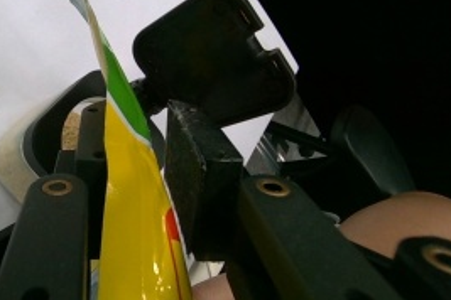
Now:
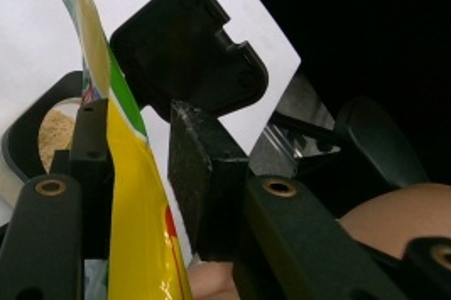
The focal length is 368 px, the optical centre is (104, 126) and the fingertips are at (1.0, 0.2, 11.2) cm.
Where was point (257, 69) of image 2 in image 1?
[286, 76]
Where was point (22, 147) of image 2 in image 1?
[47, 145]
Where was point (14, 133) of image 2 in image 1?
[38, 132]
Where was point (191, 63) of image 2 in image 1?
[218, 67]
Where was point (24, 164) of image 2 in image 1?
[47, 162]
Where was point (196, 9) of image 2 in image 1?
[230, 14]
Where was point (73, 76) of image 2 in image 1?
[94, 75]
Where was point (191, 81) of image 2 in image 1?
[210, 84]
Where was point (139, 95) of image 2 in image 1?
[157, 96]
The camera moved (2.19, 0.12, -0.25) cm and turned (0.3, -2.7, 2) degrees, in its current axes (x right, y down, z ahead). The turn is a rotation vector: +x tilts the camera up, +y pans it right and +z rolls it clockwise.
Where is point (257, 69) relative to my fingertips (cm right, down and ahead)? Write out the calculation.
Same point in image 1: (286, 76)
Lens distortion: small
Corrected for the turn = (286, 76) rotated by (-0.3, 2.7, -2) degrees = (306, 70)
Shift in x = 306 - 257 = 49 px
Pixels from centre = 306 - 104 = 202 px
Depth = (focal length * move right - pixels from centre * move ahead) / shift = (368 * 2.19 - 202 * (-0.25)) / 49 = (805.92 - (-50.5)) / 49 = 856.42 / 49 = 17.5 cm
Right of the camera = (x - centre x) * depth / focal length = (257 - 104) * 17.5 / 368 = 7.3 cm
Down from the camera = (y - centre y) * depth / focal length = (69 - 126) * 17.5 / 368 = -2.7 cm
From the fingertips = (right, down, depth) - fingertips = (7.3, -2.7, 17.5) - (1.0, 0.2, 11.2) = (6.3, -2.9, 6.3) cm
Between the fingers? no
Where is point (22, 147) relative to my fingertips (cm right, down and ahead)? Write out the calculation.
Same point in image 1: (47, 145)
Lens distortion: small
Corrected for the turn = (47, 145) rotated by (-0.3, 2.7, -2) degrees = (65, 148)
Shift in x = 65 - 22 = 43 px
Pixels from centre = 65 - 104 = -39 px
Depth = (focal length * move right - pixels from centre * move ahead) / shift = (368 * 2.19 - (-39) * (-0.25)) / 43 = (805.92 - 9.75) / 43 = 796.17 / 43 = 18.5 cm
Right of the camera = (x - centre x) * depth / focal length = (22 - 104) * 18.5 / 368 = -4.1 cm
Down from the camera = (y - centre y) * depth / focal length = (147 - 126) * 18.5 / 368 = 1.1 cm
From the fingertips = (right, down, depth) - fingertips = (-4.1, 1.1, 18.5) - (1.0, 0.2, 11.2) = (-5.1, 0.9, 7.3) cm
Between the fingers? no
